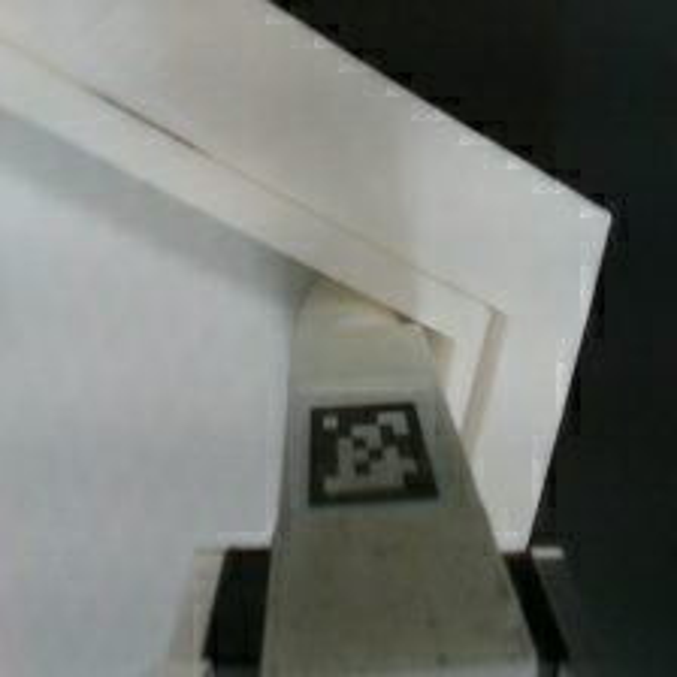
> distance camera the spot at pixel (x=515, y=309)
The depth is 4.5 inches.
> Next, the distance between the spot at pixel (x=515, y=309) and the spot at pixel (x=315, y=61).
They're about 2.3 inches apart.
> what's the real distance the spot at pixel (x=258, y=578) to the spot at pixel (x=343, y=255)
About 1.9 inches apart.
> Can you see whether the spot at pixel (x=343, y=255) or the spot at pixel (x=327, y=488) is farther from the camera?
That would be the spot at pixel (x=343, y=255).
> Which has more distance from the camera: the spot at pixel (x=400, y=43) or the spot at pixel (x=315, y=61)?
The more distant is the spot at pixel (x=400, y=43).
> 1.7 inches — is the spot at pixel (x=83, y=92) closer than that to the camera? Reply YES or NO.
NO.
